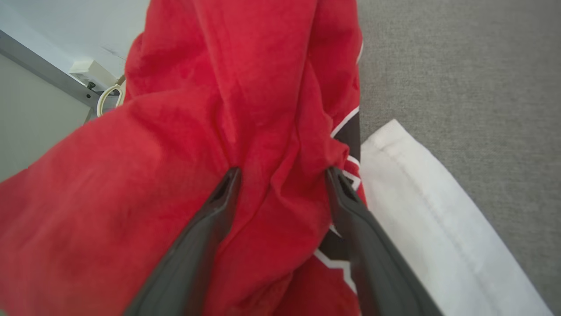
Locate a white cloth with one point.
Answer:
(420, 210)

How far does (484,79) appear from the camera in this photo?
119 mm

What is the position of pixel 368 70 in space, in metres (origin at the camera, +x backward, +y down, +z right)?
(-0.141, -0.055, 0.059)

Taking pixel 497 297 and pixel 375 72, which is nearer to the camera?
pixel 497 297

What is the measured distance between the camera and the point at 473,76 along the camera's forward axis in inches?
4.79

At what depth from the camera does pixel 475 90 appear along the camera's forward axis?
117 millimetres

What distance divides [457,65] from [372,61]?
5.0cm

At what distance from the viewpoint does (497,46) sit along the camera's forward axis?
13.0cm

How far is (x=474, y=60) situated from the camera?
0.418 feet

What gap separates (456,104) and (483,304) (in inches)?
3.75

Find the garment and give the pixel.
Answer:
(228, 87)

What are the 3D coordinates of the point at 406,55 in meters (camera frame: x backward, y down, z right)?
(-0.140, -0.064, 0.085)

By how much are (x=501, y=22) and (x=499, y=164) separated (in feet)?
0.395

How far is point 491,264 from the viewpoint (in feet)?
0.269

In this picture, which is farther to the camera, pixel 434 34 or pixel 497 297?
pixel 434 34

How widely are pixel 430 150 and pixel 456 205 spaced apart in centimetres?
2.8

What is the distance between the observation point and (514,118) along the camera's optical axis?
0.343 ft

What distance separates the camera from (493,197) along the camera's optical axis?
0.300 feet

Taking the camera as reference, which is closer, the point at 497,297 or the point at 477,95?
the point at 497,297
